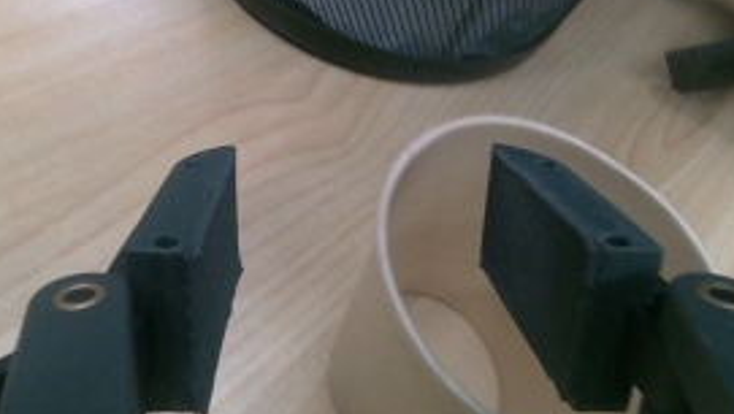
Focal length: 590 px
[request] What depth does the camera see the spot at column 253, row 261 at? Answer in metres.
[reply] 0.191 m from the camera.
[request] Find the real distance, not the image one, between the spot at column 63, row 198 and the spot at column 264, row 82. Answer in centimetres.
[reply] Looks like 9.0 cm.
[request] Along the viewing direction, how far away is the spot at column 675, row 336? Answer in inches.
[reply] Approximately 2.7 in.
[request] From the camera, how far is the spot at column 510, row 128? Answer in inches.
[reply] It's 5.2 in away.
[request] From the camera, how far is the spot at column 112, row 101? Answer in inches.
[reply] Depth: 8.1 in.
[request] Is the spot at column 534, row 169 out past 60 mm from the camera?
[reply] yes
